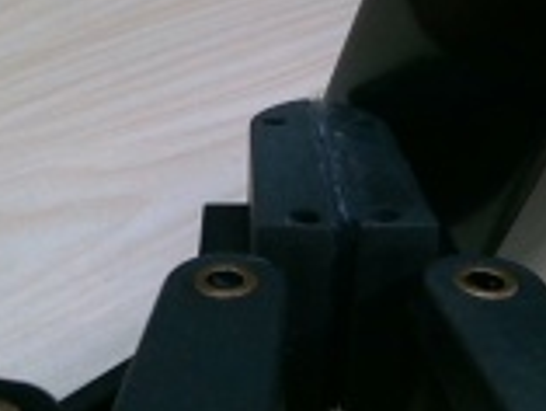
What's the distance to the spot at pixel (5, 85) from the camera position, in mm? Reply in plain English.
The camera is separated from the spot at pixel (5, 85) by 290 mm.

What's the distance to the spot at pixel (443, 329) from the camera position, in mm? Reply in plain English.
The camera is separated from the spot at pixel (443, 329) by 74 mm.

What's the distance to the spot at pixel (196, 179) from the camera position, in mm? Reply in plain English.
The camera is separated from the spot at pixel (196, 179) by 277 mm.

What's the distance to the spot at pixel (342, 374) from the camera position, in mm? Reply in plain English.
The camera is separated from the spot at pixel (342, 374) by 93 mm.

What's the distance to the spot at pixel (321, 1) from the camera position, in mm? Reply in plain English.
The camera is separated from the spot at pixel (321, 1) by 350 mm.

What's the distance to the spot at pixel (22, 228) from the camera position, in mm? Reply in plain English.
The camera is separated from the spot at pixel (22, 228) by 254 mm.

